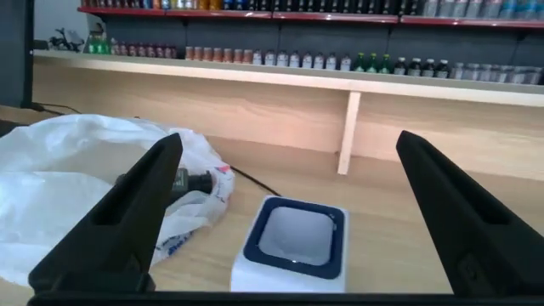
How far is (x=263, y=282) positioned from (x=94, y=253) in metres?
0.186

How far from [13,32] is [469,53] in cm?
231.3

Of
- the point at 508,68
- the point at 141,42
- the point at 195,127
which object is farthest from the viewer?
the point at 141,42

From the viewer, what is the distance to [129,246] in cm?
7.6

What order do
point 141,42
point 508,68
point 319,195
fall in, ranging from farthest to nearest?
1. point 141,42
2. point 508,68
3. point 319,195

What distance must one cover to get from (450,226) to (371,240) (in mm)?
335

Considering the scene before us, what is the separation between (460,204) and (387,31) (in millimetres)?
2192

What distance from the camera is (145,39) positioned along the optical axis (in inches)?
92.57

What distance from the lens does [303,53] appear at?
214.3 cm

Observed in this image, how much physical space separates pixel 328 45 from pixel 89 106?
1752 millimetres

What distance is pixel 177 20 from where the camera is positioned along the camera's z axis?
2233 millimetres

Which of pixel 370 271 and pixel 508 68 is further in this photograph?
pixel 508 68

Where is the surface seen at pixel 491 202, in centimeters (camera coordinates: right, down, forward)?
(6.6, 1.5, 8.4)

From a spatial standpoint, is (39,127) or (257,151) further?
(257,151)

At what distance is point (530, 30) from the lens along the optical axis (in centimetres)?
169.0

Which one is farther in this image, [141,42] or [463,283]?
[141,42]

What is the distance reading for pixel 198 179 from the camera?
0.426 meters

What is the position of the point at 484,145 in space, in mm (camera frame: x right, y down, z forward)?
(418, -16, 545)

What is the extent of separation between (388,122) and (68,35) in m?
2.993

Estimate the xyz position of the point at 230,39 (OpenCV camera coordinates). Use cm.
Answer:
(-32.9, -91.2, 220.9)

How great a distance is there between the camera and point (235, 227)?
0.412m

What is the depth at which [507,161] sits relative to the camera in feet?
1.781

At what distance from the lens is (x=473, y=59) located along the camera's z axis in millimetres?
1878
